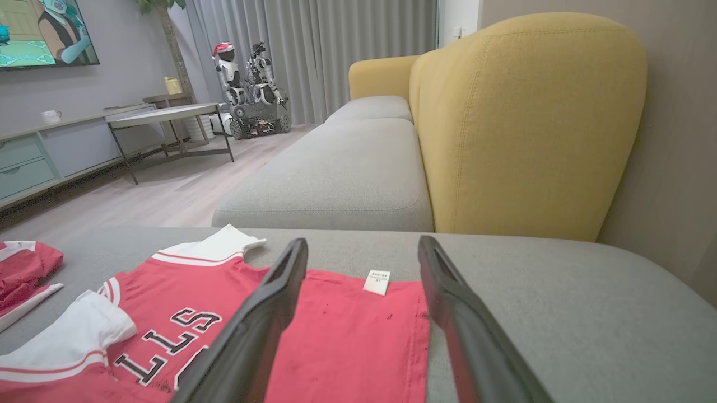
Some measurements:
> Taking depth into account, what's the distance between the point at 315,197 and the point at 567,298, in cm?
Just about 51.5 cm.
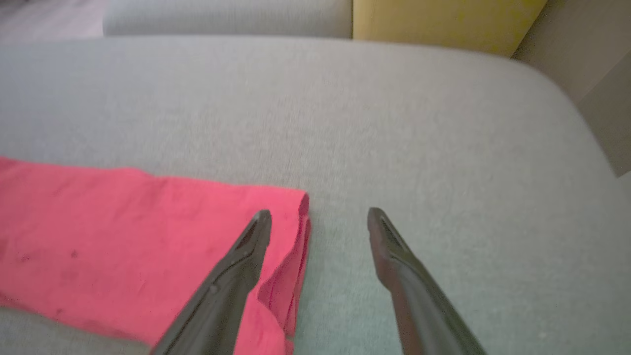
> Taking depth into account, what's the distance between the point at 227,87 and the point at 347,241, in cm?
Just about 21.9 cm.
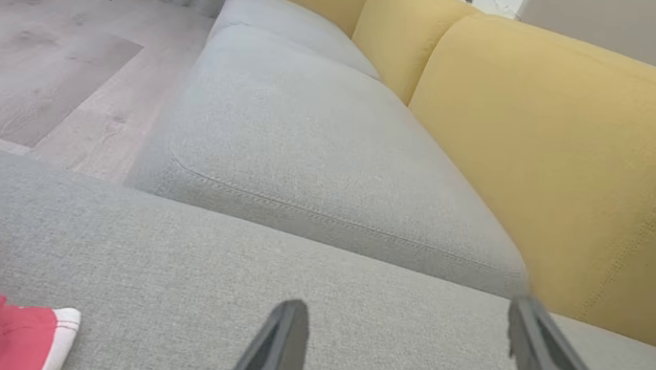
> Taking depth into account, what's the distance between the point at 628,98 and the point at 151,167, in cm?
Just about 68.1 cm.
